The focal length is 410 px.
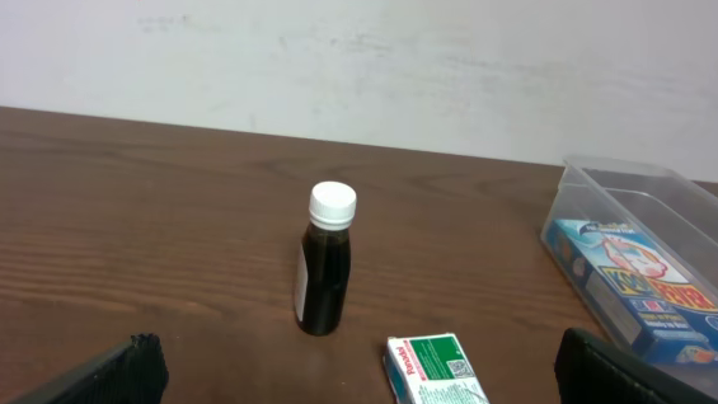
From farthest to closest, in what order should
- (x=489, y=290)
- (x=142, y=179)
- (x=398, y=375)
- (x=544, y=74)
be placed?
(x=544, y=74)
(x=142, y=179)
(x=489, y=290)
(x=398, y=375)

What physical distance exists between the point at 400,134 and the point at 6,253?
1.586ft

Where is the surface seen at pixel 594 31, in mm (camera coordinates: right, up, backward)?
(321, 234, -569)

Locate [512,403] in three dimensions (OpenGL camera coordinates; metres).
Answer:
(0.106, -0.140, -0.285)

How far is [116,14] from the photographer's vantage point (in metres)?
0.514

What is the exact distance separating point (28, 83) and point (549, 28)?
0.711 m

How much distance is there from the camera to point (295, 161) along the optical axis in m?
0.548

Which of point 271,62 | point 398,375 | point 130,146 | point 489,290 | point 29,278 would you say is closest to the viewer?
point 398,375

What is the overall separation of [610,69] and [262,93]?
49.9cm

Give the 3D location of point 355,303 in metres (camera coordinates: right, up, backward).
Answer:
(-0.003, -0.085, -0.345)

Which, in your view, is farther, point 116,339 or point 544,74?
point 544,74

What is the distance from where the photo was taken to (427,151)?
64.4 cm

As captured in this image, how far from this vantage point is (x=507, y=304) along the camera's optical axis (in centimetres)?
37.4

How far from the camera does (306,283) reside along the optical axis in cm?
28.8

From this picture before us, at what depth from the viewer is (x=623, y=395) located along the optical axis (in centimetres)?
7.3

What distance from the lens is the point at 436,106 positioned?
60.8 cm

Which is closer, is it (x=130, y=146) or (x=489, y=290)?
(x=489, y=290)

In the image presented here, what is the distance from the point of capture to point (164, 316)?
0.301 m

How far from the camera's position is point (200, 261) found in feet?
1.176

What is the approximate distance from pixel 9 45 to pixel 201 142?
272mm

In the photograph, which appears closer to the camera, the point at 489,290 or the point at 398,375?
the point at 398,375

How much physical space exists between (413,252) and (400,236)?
0.089ft

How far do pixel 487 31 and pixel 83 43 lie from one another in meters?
0.533
